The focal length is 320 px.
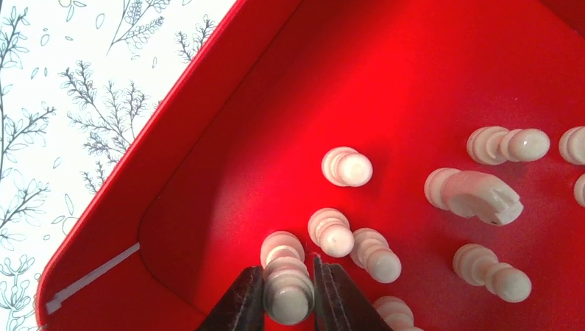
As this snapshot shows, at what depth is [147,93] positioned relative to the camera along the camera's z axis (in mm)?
129

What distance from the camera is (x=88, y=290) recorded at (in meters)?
0.09

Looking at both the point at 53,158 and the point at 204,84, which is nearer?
the point at 204,84

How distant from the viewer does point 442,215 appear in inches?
5.13

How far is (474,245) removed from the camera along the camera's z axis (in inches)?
5.06

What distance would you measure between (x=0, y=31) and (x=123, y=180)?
0.11 m

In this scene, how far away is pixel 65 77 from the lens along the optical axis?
12.8 cm

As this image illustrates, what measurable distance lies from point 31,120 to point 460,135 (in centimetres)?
17.6

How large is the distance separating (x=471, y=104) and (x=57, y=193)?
0.17m

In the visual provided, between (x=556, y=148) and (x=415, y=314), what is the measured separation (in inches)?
3.53

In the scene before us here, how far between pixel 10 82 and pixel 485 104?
19.4cm

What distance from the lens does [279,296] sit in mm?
75

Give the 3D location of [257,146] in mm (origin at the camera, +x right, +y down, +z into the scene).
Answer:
(-14, -8, 127)

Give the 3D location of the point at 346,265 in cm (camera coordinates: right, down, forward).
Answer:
(2.2, 4.1, 12.9)

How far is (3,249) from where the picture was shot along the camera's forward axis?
0.13m

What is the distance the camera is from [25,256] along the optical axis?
0.427 ft

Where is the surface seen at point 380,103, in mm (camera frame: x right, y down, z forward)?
(35, -25, 127)

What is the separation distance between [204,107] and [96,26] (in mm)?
69

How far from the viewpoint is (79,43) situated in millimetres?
127

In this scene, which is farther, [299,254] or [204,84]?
[299,254]

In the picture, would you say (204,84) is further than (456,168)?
No
